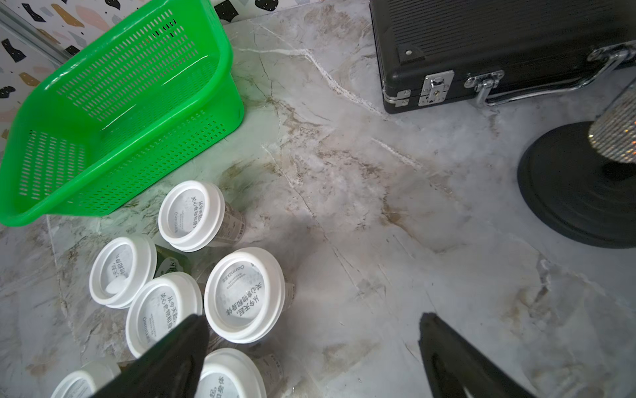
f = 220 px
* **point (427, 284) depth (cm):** 21.8
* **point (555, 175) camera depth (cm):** 20.3
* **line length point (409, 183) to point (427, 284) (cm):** 10.1
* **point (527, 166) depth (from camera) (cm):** 21.6
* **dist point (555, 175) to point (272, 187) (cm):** 29.5
